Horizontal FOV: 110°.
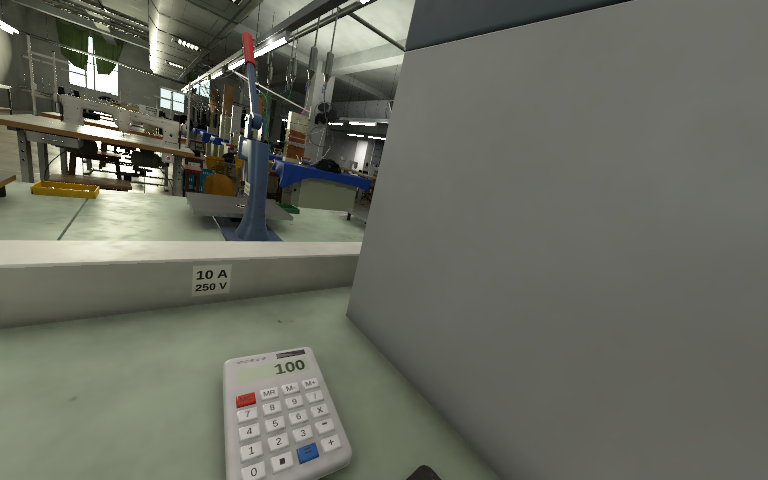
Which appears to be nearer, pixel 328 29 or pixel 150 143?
pixel 150 143

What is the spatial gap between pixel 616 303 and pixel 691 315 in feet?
0.12

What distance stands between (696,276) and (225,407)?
384 mm

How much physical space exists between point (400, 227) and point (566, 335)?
0.724 ft

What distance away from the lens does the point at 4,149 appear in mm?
4064

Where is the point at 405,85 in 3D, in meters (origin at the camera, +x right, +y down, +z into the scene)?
(0.029, -0.212, 0.371)

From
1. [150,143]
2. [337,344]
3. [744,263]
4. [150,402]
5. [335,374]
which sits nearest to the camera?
[744,263]

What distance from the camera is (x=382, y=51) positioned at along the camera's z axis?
598.8 cm

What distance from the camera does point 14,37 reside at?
29.370ft

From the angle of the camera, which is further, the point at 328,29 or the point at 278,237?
the point at 328,29

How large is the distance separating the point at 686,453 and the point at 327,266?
0.49m

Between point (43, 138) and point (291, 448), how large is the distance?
3.25m

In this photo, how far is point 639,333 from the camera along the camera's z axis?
192 mm

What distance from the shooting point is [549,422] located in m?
0.23

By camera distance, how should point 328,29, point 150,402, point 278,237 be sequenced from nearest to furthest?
point 150,402 < point 278,237 < point 328,29

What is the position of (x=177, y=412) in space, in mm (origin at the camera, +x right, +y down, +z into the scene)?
(-196, 164, 257)

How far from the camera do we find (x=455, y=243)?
12.13 inches

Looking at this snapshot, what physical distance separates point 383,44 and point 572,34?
23.203 feet

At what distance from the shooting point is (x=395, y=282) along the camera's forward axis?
38.3 centimetres

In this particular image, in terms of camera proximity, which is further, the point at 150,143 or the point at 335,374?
the point at 150,143

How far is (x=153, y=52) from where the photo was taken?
23.487 ft

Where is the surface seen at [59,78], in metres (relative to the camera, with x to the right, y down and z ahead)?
(-12.837, -6.389, 10.700)

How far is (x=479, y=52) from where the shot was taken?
0.29 meters
